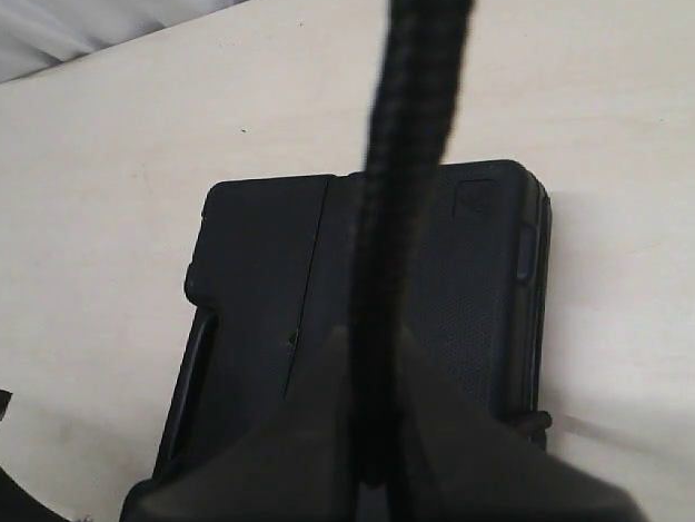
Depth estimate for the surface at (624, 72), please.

The camera is 11.3 inches from the surface at (624, 72).

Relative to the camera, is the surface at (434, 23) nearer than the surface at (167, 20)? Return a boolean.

true

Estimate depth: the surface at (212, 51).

Estimated at 18.8 inches.

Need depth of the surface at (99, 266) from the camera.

Close to 18.7 inches.

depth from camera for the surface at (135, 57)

That's 21.2 inches.

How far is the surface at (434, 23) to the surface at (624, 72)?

Approximately 10.9 inches.

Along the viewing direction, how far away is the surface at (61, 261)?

Roughly 19.9 inches from the viewpoint.

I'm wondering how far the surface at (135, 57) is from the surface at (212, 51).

Approximately 4.4 inches.

